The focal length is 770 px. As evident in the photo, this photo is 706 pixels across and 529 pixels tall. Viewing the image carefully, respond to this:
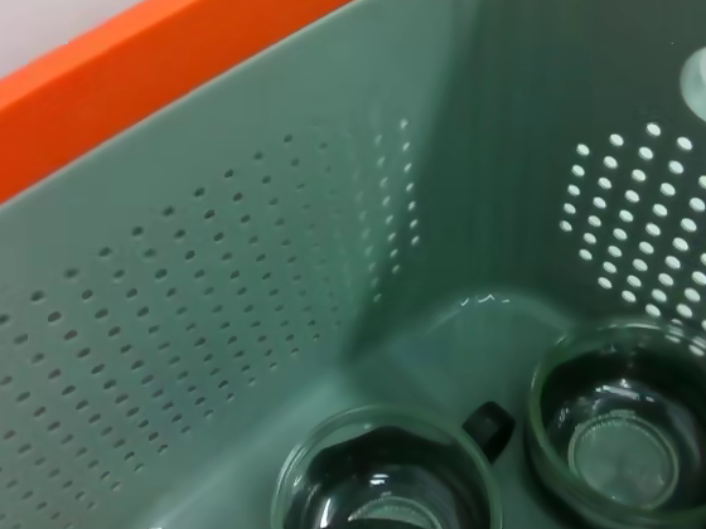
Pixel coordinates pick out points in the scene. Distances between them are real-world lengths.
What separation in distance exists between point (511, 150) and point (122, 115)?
0.138 metres

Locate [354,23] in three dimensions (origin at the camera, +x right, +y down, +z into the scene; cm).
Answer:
(0.0, -6.5, 20.8)

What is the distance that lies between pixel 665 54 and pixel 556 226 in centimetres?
8.9

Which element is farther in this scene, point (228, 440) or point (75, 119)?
point (228, 440)

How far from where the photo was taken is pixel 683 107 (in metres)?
0.221

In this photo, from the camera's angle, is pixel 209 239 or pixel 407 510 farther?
pixel 407 510

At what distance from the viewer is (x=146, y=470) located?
0.279m

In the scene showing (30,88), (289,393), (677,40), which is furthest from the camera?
(289,393)

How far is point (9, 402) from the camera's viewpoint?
0.214 m

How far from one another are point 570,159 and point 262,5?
123 millimetres

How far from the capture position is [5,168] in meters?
0.171

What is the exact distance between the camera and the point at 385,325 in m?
0.323

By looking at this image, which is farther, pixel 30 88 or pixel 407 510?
pixel 407 510

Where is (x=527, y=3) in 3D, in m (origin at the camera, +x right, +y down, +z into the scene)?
(0.050, -0.075, 0.223)

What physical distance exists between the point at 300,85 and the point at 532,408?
13.1 centimetres

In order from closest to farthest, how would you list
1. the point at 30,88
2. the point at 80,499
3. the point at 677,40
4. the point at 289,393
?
the point at 30,88 < the point at 677,40 < the point at 80,499 < the point at 289,393

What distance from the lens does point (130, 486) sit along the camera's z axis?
0.914ft

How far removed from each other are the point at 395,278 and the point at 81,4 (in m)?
0.160

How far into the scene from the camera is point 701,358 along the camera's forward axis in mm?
271

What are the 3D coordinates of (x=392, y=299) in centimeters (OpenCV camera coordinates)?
(1.6, 1.4, 31.3)

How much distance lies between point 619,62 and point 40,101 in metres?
0.156

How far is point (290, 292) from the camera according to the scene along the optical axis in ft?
0.882

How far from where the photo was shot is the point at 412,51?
0.228 meters
